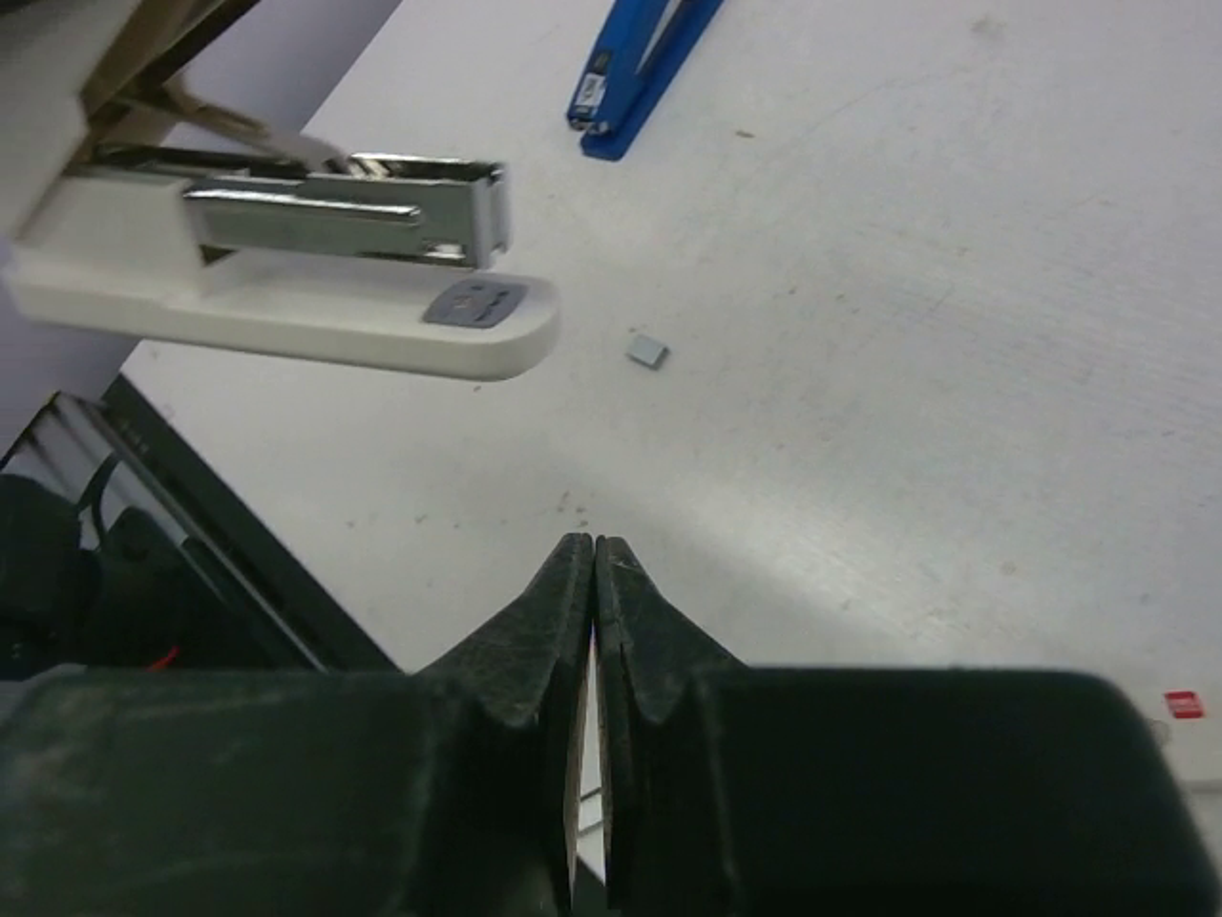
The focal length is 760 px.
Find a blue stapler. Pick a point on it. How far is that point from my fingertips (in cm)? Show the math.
Where the fingertips would meet: at (592, 550), depth ≈ 14.9 cm
Blue stapler: at (646, 37), depth ≈ 44.0 cm
Forward = object depth - fingertip depth = 44.0 - 14.9 = 29.1 cm
Right of the fingertips ≈ 2.6 cm
Down from the fingertips ≈ -26.5 cm
Distance = √(forward² + right² + down²) = √(29.1² + 2.6² + (-26.5)²) = 39.4 cm
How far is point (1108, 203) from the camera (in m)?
0.320
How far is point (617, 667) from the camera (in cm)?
8.2
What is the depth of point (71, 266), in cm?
13.1
